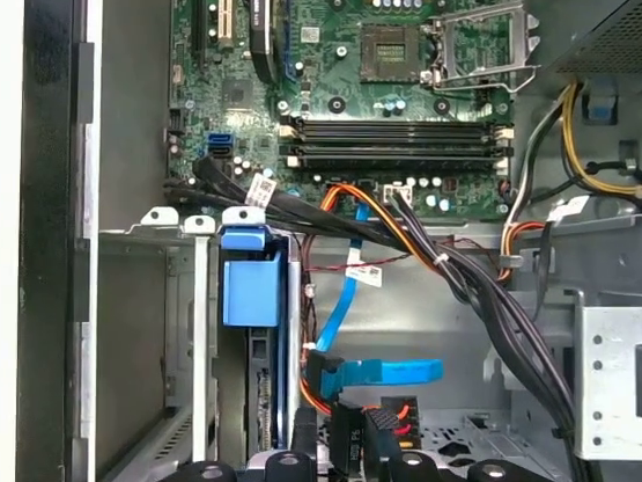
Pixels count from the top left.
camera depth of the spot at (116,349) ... 24.3cm
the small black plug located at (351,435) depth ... 14.8cm
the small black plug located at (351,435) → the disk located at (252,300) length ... 6.6cm
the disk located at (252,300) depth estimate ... 18.6cm
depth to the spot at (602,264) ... 22.7cm
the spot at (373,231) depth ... 27.6cm
